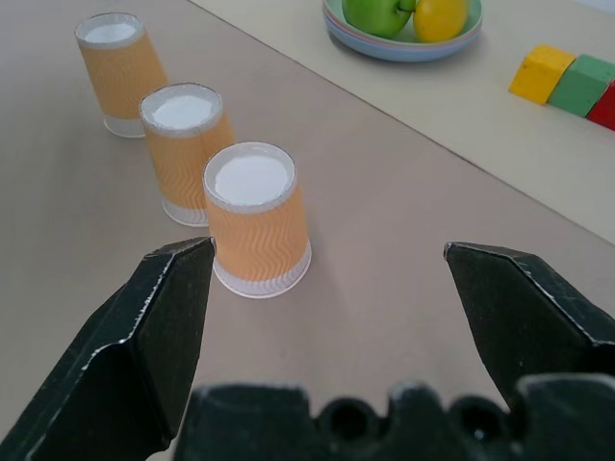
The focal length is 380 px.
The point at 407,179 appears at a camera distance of 34 cm.
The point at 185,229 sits 29 cm from the camera.
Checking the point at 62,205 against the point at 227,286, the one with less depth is the point at 227,286.
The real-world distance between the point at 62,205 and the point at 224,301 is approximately 17 cm.
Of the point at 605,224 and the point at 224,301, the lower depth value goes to the point at 224,301.
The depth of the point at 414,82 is 42 cm.
